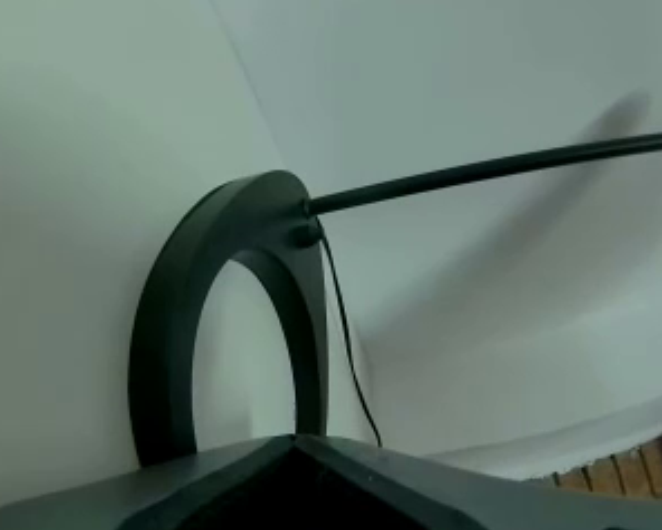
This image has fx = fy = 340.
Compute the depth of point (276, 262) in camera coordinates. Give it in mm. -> 159
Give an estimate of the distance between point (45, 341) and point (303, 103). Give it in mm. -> 226
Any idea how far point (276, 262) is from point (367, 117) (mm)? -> 149
